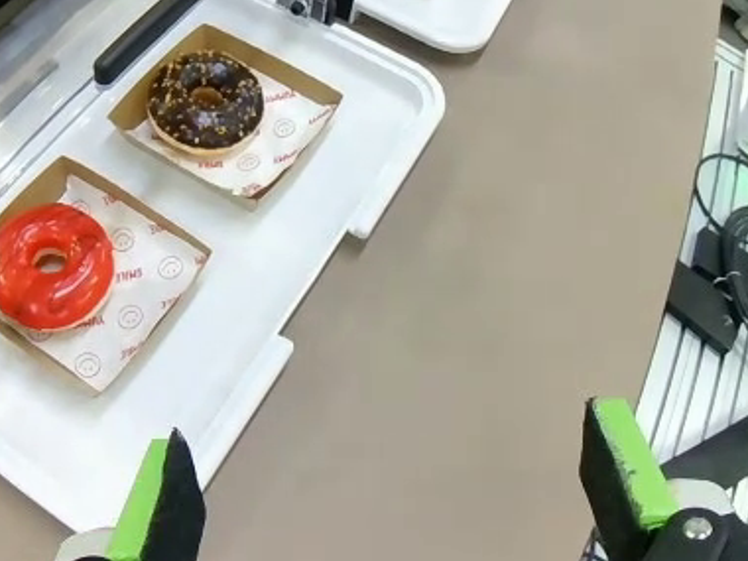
If a bug swapped left and right in a detector, which object would it wrongly call the right one, the chocolate donut at 203,107 or the red-glazed donut at 38,298?
=> the red-glazed donut
Which is nearer to bumping into the bottom border of the picture: the chocolate donut at 203,107 or the red-glazed donut at 38,298?
=> the red-glazed donut
To move the chocolate donut at 203,107 off the picture by the shortest route, should it be slid left or right?
=> left
